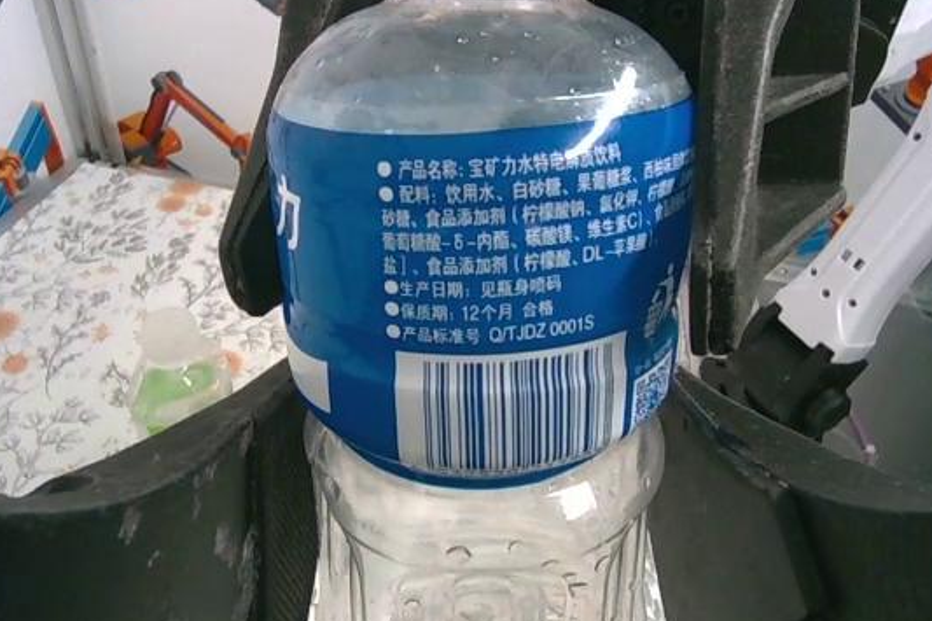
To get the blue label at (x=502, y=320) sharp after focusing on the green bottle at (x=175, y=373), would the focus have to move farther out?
no
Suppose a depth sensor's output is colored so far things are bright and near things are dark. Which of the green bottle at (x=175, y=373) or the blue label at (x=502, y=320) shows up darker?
the blue label
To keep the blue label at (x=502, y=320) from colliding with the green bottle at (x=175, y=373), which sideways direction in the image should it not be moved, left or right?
left
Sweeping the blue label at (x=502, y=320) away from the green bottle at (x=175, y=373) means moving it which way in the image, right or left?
right
